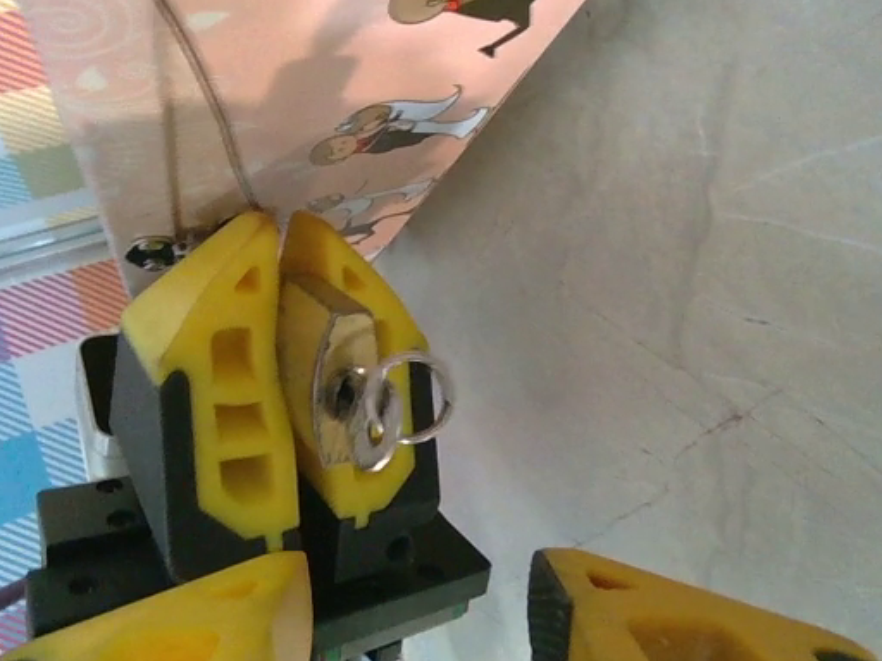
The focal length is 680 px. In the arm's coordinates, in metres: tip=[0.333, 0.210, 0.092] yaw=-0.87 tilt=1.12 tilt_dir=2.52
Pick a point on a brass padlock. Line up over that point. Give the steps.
Brass padlock: pixel (319, 348)
Going straight down, the gripper lands at: (820, 398)
Error right in the picture ≈ -0.043 m
Error up in the picture ≈ 0.009 m
Picture right, in the arm's axes = (cos(yaw), sin(yaw)) = (cos(-0.87), sin(-0.87)) = (0.645, -0.764)
Picture up, in the arm's axes = (-sin(yaw), cos(yaw)) = (0.764, 0.645)
Move = error right × picture right + error up × picture up = -0.043 × (0.645, -0.764) + 0.009 × (0.764, 0.645) = (-0.021, 0.039) m
Target = tip + move = (0.333, 0.210) + (-0.021, 0.039) = (0.312, 0.249) m
Distance to move = √((-0.021)² + 0.039²) = 0.044 m
Lined up to begin with (within 0.02 m)? 0.044 ≥ 0.02, so no
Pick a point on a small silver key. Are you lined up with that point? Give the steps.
Small silver key: pixel (371, 417)
Going straight down, the gripper lands at: (820, 398)
Error right in the picture ≈ -0.037 m
Error up in the picture ≈ -0.005 m
Picture right, in the arm's axes = (cos(yaw), sin(yaw)) = (cos(-0.87), sin(-0.87)) = (0.645, -0.764)
Picture up, in the arm's axes = (-sin(yaw), cos(yaw)) = (0.764, 0.645)
Move = error right × picture right + error up × picture up = -0.037 × (0.645, -0.764) + (-0.005) × (0.764, 0.645) = (-0.028, 0.025) m
Target = tip + move = (0.333, 0.210) + (-0.028, 0.025) = (0.305, 0.235) m
Distance to move = √((-0.028)² + 0.025²) = 0.038 m
Lined up (within 0.02 m)? 0.038 ≥ 0.02, so no
